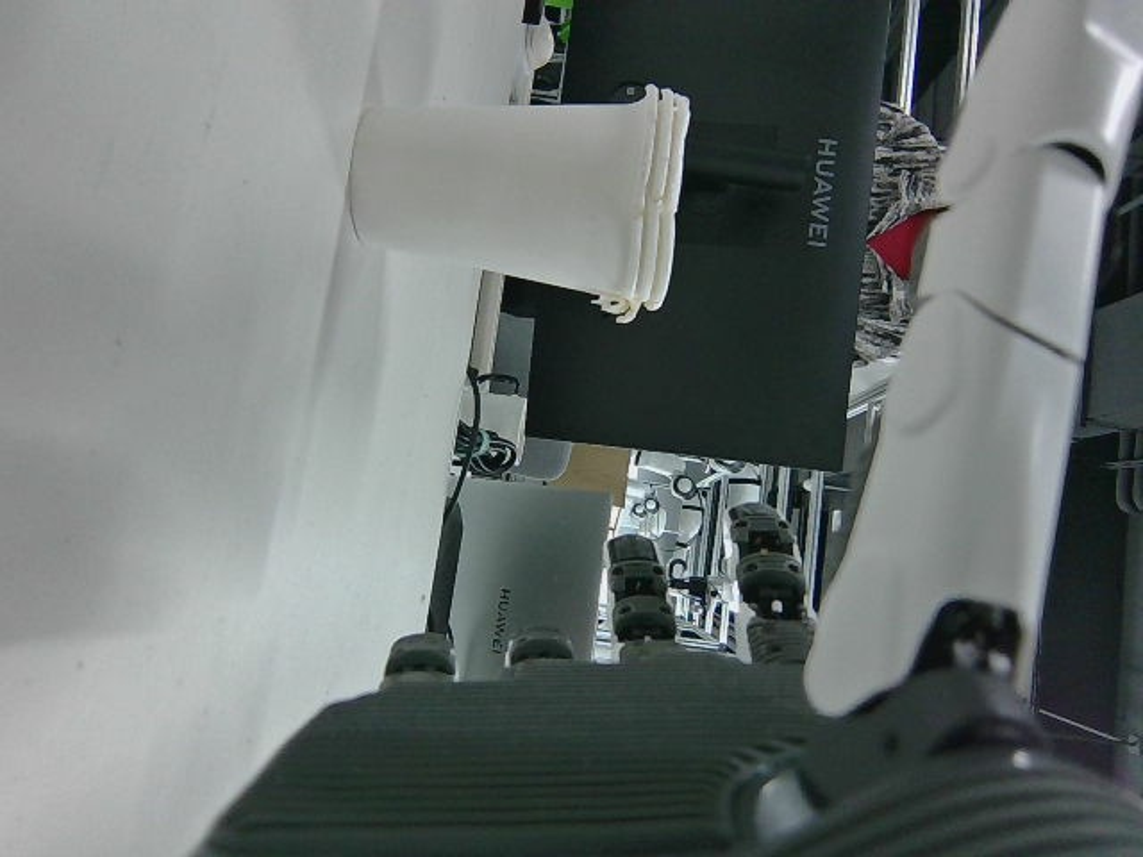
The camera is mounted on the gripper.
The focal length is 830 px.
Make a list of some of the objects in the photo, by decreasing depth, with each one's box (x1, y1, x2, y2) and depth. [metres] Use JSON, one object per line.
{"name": "black computer monitor", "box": [527, 0, 889, 470], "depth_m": 0.797}
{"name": "black cable", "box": [454, 421, 518, 478], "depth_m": 0.767}

